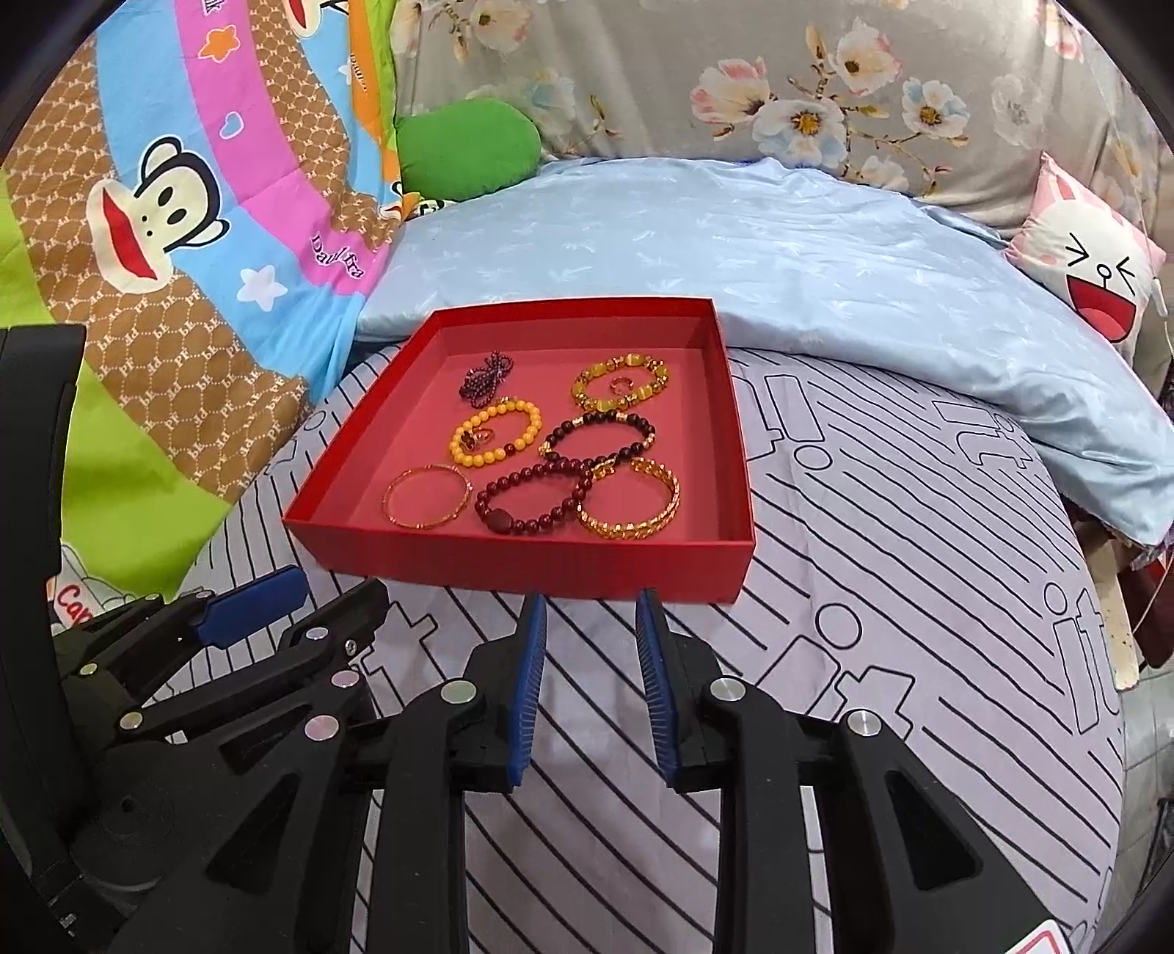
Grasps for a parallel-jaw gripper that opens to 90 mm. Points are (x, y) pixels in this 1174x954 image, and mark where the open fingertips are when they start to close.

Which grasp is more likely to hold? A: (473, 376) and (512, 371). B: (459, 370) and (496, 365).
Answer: A

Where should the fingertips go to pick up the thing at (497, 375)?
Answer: [[463, 407], [504, 355]]

